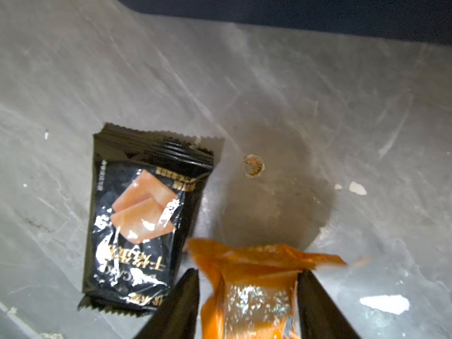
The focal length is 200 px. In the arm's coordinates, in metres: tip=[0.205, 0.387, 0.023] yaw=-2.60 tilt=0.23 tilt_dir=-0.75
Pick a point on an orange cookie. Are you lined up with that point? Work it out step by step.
Orange cookie: at (249, 302)
Going straight down, the gripper lands at: (245, 280)
Error right in the image: about 0.003 m
Error up in the image: about 0.001 m
Image right, in the arm's axes = (cos(yaw), sin(yaw)) = (cos(-2.60), sin(-2.60)) = (-0.857, -0.516)
Image up, in the arm's axes = (-sin(yaw), cos(yaw)) = (0.516, -0.857)
Move = error right * image right + error up * image up = 0.003 * (-0.857, -0.516) + 0.001 * (0.516, -0.857) = (-0.002, -0.002) m
Target = tip + move = (0.205, 0.387) + (-0.002, -0.002) = (0.203, 0.385) m
Length of the move = sqrt((-0.002)^2 + (-0.002)^2) = 0.003 m
Lined up (within 0.02 m)? 0.003 < 0.02, so yes
